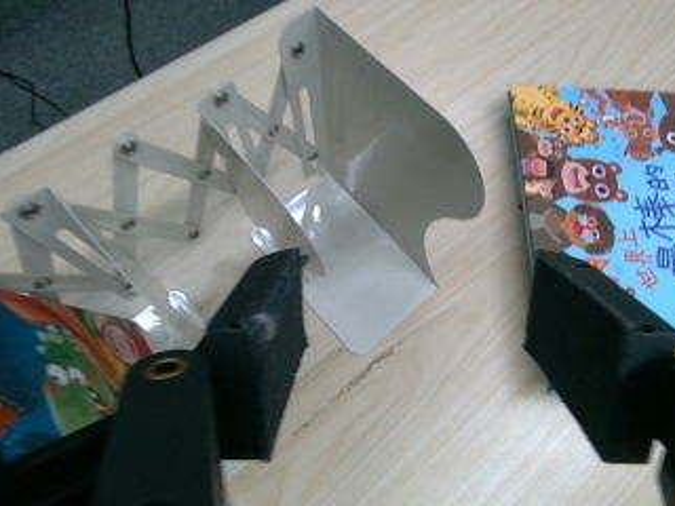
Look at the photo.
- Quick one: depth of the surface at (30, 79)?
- 128 cm
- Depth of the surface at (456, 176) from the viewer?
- 23 cm
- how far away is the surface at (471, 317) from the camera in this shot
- 35 cm
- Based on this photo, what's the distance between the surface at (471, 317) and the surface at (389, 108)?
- 18 cm
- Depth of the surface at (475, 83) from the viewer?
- 44 cm
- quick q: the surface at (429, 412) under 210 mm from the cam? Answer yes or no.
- no
